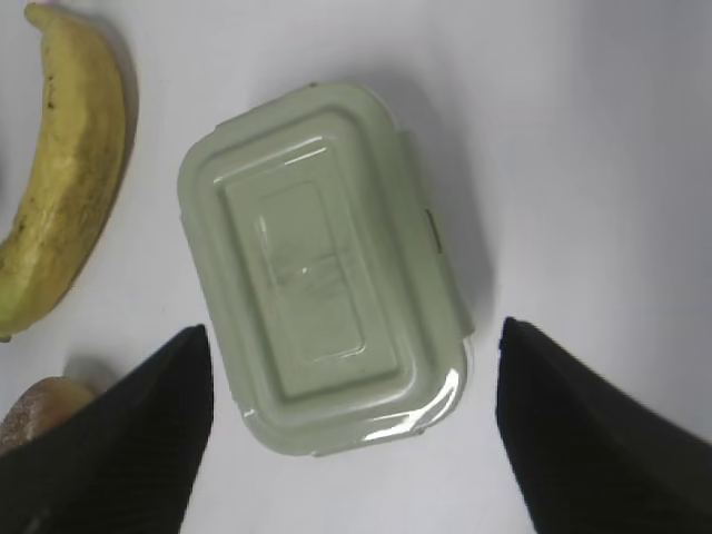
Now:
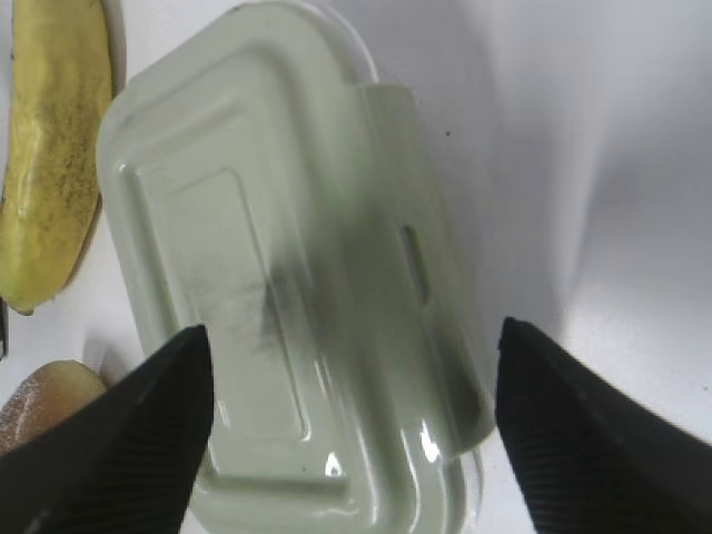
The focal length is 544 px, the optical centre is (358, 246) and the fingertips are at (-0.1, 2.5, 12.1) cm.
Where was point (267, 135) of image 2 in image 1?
[344, 159]
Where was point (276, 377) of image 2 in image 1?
[341, 313]
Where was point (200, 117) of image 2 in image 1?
[293, 147]
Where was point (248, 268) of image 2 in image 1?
[322, 244]
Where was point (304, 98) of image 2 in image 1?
[369, 137]
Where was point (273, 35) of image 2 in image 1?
[343, 101]
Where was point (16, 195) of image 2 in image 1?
[39, 222]
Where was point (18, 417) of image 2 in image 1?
[24, 427]
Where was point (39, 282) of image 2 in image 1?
[38, 303]
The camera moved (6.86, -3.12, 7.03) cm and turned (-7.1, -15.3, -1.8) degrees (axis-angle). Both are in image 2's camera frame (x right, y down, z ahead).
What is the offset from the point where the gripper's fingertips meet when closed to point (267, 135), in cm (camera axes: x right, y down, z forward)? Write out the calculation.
Match in image 1: (344, 159)
Lens distortion: small
With the camera's turn undone = (344, 159) rotated by (7.1, 15.3, 1.8) degrees = (498, 86)
Disparity in x = 498 - 267 = 231 px
Pixels from centre = 498 - 358 = 140 px
Depth = (focal length · move right - pixels from centre · move ahead) / disparity = (544 · 6.86 - 140 · 7.03) / 231 = (3731.84 - 984.2) / 231 = 2747.64 / 231 = 11.9 cm
Right of the camera = (x - centre x) · depth / focal length = (267 - 358) · 11.9 / 544 = -2.0 cm
Down from the camera = (y - centre y) · depth / focal length = (135 - 246) · 11.9 / 544 = -2.4 cm
From the fingertips = (right, down, depth) - fingertips = (-2.0, -2.4, 11.9) - (-0.1, 2.5, 12.1) = (-1.9, -4.9, -0.2) cm
Is that point where the fingertips would close? no
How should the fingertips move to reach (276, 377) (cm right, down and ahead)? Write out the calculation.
Match in image 1: (341, 313)
Lens distortion: small
With the camera's turn undone = (341, 313) rotated by (7.1, 15.3, 1.8) degrees = (487, 248)
Disparity in x = 487 - 276 = 211 px
Pixels from centre = 487 - 358 = 129 px
Depth = (focal length · move right - pixels from centre · move ahead) / disparity = (544 · 6.86 - 129 · 7.03) / 211 = (3731.84 - 906.87) / 211 = 2824.97 / 211 = 13.4 cm
Right of the camera = (x - centre x) · depth / focal length = (276 - 358) · 13.4 / 544 = -2.0 cm
Down from the camera = (y - centre y) · depth / focal length = (377 - 246) · 13.4 / 544 = 3.2 cm
From the fingertips = (right, down, depth) - fingertips = (-2.0, 3.2, 13.4) - (-0.1, 2.5, 12.1) = (-1.9, 0.7, 1.3) cm
Is that point where the fingertips would close? maybe
